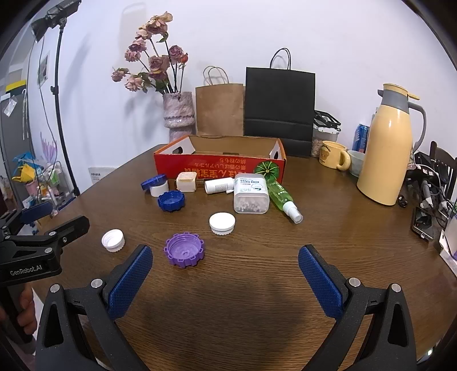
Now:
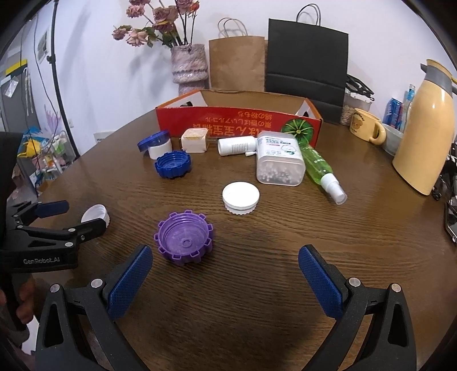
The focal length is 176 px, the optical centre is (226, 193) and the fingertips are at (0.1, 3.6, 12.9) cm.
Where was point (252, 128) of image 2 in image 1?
[231, 171]
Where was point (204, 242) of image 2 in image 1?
[198, 251]
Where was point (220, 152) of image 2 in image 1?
[206, 191]
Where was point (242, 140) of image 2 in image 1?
[223, 181]
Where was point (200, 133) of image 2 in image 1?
[191, 176]
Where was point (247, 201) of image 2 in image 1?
[227, 224]
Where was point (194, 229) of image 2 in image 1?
[190, 245]
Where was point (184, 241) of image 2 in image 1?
[184, 253]
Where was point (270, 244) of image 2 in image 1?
[244, 253]
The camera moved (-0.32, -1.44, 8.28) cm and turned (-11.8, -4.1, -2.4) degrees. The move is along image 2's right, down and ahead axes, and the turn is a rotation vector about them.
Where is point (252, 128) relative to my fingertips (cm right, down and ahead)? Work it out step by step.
Match in image 1: (231, 171)
Lens distortion: small
Without the rotation = (231, 171) rotated by (11.8, 4.1, 2.4) degrees = (246, 133)
Parallax in x = 246 - 252 = -6 px, too small to triangulate
Depth by eye ~ 29.3 cm
Right of the camera ~ 4.7 cm
Down from the camera ~ -11.5 cm
Offset = (right, down, depth) - fingertips = (4.7, -11.5, 29.3) - (0.1, 3.6, 12.9) = (4.6, -15.1, 16.4) cm
Between the fingers? no
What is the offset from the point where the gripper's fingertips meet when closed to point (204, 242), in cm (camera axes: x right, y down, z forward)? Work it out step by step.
Match in image 1: (198, 251)
Lens distortion: small
Without the rotation = (198, 251) rotated by (11.8, 4.1, 2.4) degrees = (210, 212)
Parallax in y = 212 - 242 = -30 px
Pixels from centre = 212 - 193 = 19 px
Depth = (focal length * move down - pixels from centre * move ahead) / parallax = (176 * (-1.44) - 19 * 8.28) / (-30) = (-253.44 - 157.32) / (-30) = -410.76 / (-30) = 13.7 cm
Right of the camera = (x - centre x) * depth / focal length = (204 - 226) * 13.7 / 176 = -1.7 cm
Down from the camera = (y - centre y) * depth / focal length = (242 - 193) * 13.7 / 176 = 3.8 cm
Offset = (right, down, depth) - fingertips = (-1.7, 3.8, 13.7) - (0.1, 3.6, 12.9) = (-1.8, 0.2, 0.8) cm
Between the fingers? maybe
